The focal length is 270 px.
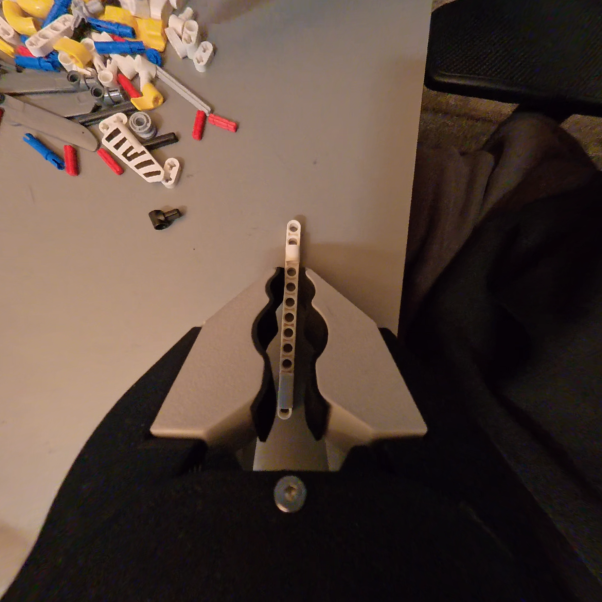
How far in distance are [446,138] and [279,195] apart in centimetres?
106.5

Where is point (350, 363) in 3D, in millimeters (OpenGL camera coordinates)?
(15, -19, -83)

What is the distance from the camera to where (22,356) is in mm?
136

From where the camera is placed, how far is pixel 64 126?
0.474 feet

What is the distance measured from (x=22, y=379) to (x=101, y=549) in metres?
0.144

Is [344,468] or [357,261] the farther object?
[357,261]

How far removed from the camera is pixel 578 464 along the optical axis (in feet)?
0.436

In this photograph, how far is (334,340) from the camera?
0.302 feet

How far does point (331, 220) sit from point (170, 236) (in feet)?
0.294

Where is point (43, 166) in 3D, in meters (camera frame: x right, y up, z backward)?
(-0.138, 0.072, -0.145)

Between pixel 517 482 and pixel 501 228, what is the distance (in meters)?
0.167

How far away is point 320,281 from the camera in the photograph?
12.4cm

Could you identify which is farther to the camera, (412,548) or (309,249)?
(309,249)

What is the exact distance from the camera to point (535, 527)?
0.456 feet

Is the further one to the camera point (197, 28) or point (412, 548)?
point (197, 28)

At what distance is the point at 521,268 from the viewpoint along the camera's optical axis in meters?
0.181

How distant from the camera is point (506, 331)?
6.77 inches

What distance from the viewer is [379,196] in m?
0.162

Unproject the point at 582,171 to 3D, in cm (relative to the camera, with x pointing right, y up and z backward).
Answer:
(24.9, 11.5, -25.2)

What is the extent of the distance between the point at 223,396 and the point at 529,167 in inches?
12.40

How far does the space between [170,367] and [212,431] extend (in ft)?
0.089
